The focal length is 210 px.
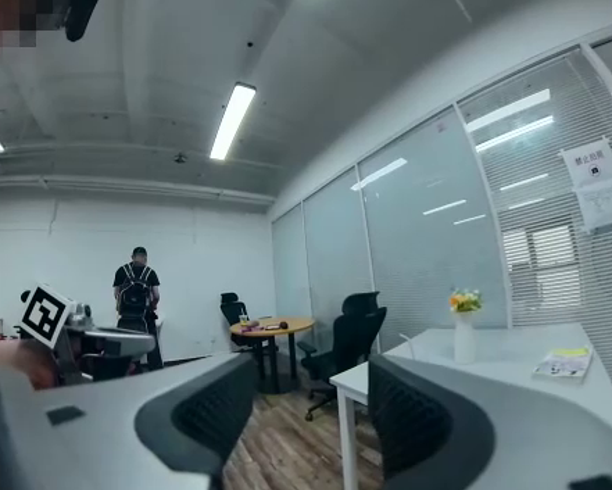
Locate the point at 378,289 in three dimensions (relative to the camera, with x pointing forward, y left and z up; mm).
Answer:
(1870, -676, -414)

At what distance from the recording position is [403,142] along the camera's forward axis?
168.6cm

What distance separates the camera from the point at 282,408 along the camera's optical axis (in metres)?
1.681

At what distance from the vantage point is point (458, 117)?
1.246 metres

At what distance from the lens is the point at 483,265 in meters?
1.131

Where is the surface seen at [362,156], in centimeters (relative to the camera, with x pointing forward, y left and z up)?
(207.5, -59.7, 93.9)

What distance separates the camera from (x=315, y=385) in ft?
6.606

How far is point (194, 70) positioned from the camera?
6.622 ft

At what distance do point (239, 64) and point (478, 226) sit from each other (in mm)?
3021

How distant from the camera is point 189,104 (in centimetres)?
253.8

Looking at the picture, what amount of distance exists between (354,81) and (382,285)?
95.09 inches

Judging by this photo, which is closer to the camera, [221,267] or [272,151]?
[221,267]

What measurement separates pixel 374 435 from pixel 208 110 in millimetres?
4234

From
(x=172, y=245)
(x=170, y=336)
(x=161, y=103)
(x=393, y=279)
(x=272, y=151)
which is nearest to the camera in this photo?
(x=393, y=279)

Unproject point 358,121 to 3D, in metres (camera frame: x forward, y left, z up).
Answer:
(2.145, -0.593, 1.402)

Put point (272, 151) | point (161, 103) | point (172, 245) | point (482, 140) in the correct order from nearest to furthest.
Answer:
point (482, 140) → point (161, 103) → point (172, 245) → point (272, 151)

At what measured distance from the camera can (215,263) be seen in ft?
11.312

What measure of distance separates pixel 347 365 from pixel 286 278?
6.768 ft

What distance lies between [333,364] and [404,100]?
7.988 ft

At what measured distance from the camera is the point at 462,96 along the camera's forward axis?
118.5 cm

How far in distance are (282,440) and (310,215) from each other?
2.532 meters

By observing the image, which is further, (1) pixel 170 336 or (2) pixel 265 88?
(1) pixel 170 336

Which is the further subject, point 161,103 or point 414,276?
point 161,103
